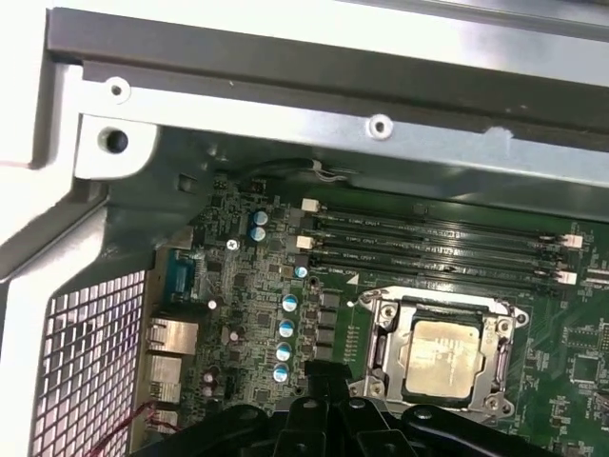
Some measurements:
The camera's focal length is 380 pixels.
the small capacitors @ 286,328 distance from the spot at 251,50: 172 mm.
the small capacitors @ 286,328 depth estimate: 217 mm.
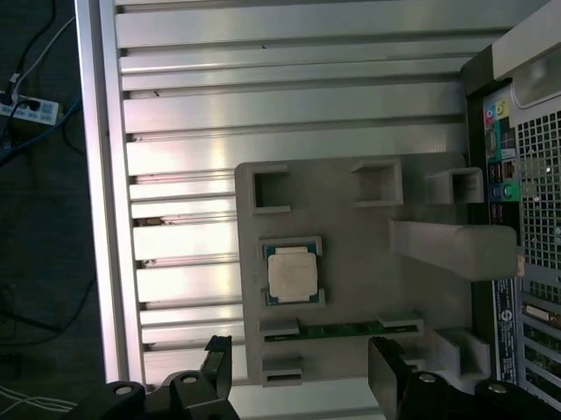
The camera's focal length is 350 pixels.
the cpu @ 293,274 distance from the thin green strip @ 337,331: 68 mm.
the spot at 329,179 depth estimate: 321 mm.
